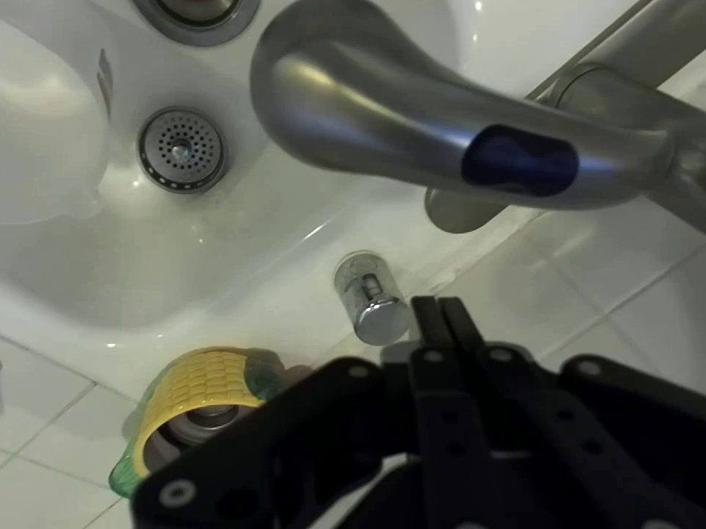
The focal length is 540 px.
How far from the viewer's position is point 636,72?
14.78 inches

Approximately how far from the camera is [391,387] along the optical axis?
0.12 meters

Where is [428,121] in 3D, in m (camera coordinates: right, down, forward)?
(0.021, -0.040, 0.151)

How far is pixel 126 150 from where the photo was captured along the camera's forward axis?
1.705 feet

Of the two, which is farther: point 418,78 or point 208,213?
point 208,213

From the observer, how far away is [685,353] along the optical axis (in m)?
0.32

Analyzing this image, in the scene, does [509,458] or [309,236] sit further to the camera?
[309,236]

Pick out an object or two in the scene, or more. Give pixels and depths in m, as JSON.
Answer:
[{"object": "strainer", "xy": [180, 148], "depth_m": 0.518}]

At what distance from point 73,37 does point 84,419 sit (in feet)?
0.98

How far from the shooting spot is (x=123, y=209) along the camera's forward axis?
1.710ft

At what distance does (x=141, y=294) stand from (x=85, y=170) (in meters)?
0.14

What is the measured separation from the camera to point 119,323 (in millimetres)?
416

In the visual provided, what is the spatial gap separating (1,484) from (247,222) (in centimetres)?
31.9

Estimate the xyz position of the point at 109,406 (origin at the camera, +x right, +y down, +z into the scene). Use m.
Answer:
(-0.204, 0.119, 0.447)

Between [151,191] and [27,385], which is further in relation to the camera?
[151,191]

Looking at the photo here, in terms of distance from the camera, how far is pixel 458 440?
0.09 meters

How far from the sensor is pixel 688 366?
32.0 cm

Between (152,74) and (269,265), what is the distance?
236mm
